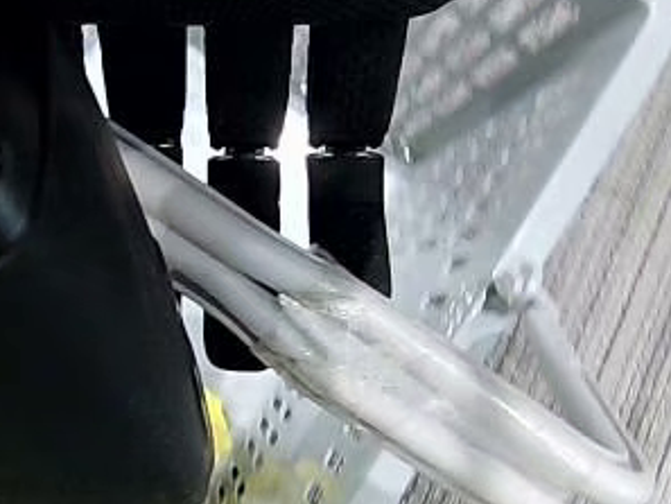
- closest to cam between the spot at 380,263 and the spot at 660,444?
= spot at 380,263
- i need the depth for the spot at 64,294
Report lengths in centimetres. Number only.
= 6.2
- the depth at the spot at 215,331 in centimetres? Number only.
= 10.1
